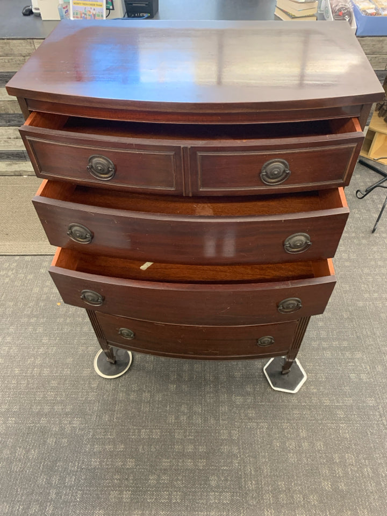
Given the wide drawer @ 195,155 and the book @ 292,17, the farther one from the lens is the book.
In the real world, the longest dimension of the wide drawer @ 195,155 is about 0.86 m.
